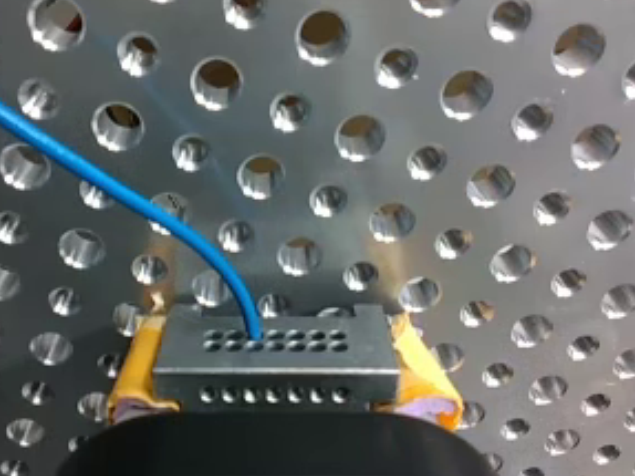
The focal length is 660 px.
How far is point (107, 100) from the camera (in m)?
0.120
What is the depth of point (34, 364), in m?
0.153
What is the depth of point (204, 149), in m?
0.128
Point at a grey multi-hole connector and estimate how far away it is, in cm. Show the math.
Position in the image: (321, 368)
Endpoints: (158, 358), (394, 358)
Size in pixels = 394 - 158 = 236 px
Physical size ≈ 4.0 cm
Depth = focal length * physical size / size in pixels = 660 * 4.0 / 236 = 11.2 cm
